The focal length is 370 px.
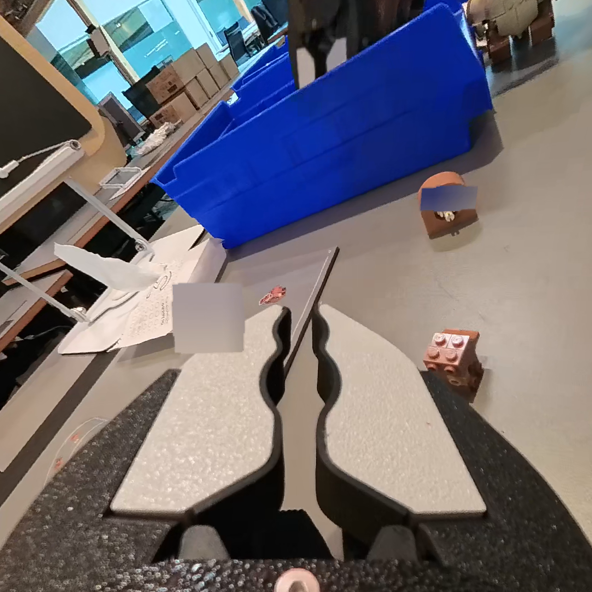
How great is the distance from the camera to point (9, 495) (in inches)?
12.09

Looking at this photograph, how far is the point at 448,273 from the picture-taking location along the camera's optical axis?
22.7cm

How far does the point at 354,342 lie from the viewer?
0.10 metres

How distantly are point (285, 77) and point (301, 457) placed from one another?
1.526ft

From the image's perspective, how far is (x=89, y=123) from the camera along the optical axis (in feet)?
1.77

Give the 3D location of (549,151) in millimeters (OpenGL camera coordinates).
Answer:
(171, 95, -261)

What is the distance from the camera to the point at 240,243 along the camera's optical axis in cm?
42.7

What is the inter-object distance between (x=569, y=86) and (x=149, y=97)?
2948 millimetres

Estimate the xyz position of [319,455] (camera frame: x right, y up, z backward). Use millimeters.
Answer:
(5, -32, -69)

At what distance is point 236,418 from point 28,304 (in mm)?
1754

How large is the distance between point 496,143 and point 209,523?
33.4 centimetres

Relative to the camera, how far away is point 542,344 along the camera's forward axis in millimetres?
164

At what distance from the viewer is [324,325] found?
0.11m

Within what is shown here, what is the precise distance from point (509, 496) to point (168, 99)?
304.9 centimetres

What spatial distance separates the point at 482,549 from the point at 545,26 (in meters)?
0.47

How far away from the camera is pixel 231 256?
41.8 centimetres

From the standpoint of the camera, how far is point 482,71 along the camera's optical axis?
0.27 m

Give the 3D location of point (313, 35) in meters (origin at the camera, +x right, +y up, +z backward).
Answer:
(0.015, 0.219, -0.349)
